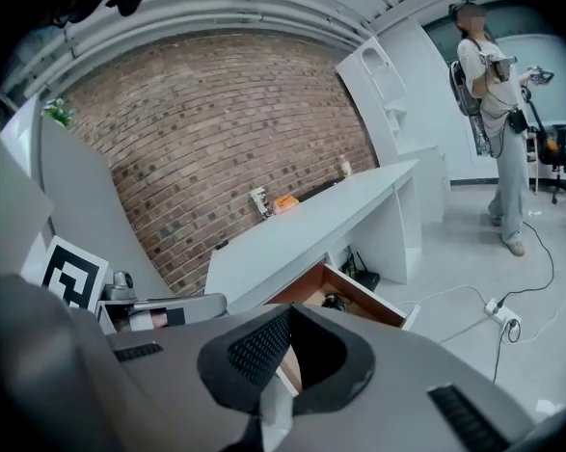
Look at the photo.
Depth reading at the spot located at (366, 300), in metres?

I'd estimate 0.330 metres.

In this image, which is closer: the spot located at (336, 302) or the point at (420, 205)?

Going with the spot located at (336, 302).

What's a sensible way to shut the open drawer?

Push its front in gently

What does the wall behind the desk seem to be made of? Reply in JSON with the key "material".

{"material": "brick"}

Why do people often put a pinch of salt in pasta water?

It seasons the pasta as it cooks.

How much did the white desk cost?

Can't tell from the photo

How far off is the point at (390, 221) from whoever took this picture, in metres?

It's about 0.684 metres away.

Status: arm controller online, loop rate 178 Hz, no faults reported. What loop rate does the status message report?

178 Hz

